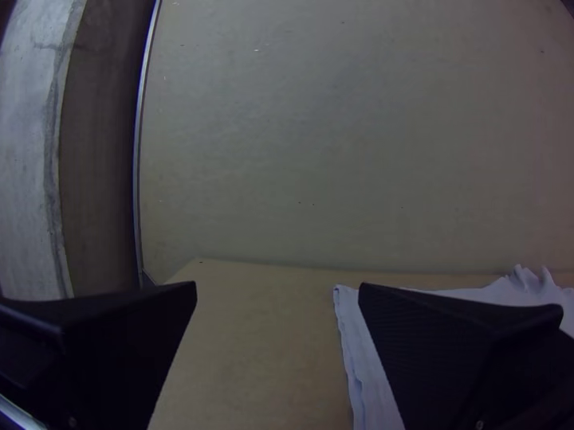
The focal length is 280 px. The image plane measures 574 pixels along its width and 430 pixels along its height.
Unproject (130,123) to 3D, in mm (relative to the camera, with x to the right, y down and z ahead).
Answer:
(-385, -230, 575)

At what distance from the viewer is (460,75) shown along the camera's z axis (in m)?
0.489

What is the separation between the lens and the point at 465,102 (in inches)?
19.66

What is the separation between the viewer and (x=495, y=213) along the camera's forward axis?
532 millimetres

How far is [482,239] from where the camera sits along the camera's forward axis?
0.546m

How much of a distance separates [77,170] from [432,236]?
0.775 m

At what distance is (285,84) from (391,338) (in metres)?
0.551

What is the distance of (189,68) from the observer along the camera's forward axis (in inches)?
21.06

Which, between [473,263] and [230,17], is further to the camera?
[473,263]

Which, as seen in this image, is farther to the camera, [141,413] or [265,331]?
[265,331]

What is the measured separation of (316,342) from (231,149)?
0.422m

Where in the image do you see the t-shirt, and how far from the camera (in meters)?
[367, 358], 0.265 meters

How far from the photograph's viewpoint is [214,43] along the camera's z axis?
0.521 m

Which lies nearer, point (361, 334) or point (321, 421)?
point (321, 421)

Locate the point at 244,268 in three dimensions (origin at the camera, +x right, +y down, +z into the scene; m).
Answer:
(-0.077, 0.098, 0.492)

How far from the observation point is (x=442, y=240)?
0.558 m

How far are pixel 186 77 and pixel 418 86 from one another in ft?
1.692

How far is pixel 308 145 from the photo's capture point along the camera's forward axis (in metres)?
0.549
